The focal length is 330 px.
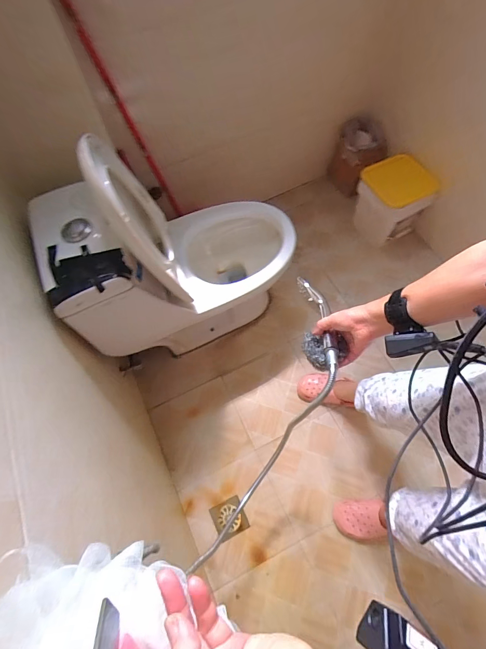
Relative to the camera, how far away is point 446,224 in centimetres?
129.8

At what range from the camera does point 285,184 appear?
1.635 meters

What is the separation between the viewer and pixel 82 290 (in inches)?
26.65

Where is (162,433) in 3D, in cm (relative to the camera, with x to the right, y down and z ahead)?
(-27.8, 37.9, 112.9)

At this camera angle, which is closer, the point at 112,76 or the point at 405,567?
the point at 405,567

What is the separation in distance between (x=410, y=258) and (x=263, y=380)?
80.7 centimetres

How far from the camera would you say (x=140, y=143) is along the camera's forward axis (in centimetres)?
108.3

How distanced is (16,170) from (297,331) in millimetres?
1035

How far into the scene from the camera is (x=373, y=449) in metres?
1.108

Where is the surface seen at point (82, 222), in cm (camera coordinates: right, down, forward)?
(-37.0, -23.4, 75.0)

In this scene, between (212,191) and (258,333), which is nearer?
(258,333)

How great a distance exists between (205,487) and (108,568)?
2.618ft

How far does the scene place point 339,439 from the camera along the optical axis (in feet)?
3.687

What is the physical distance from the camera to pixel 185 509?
1051mm

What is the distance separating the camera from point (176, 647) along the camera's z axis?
20.8 cm

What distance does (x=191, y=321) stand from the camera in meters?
0.945

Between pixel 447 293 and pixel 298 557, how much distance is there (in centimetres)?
95.5

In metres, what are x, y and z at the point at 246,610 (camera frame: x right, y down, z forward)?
(0.011, 0.835, 0.952)

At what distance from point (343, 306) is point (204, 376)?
68.2 centimetres

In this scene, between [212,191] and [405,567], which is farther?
[212,191]

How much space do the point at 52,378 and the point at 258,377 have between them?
2.266 ft

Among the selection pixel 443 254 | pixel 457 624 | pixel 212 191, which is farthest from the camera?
pixel 212 191

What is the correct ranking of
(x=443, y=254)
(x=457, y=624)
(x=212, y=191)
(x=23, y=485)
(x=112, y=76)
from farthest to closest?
(x=212, y=191) → (x=443, y=254) → (x=112, y=76) → (x=457, y=624) → (x=23, y=485)
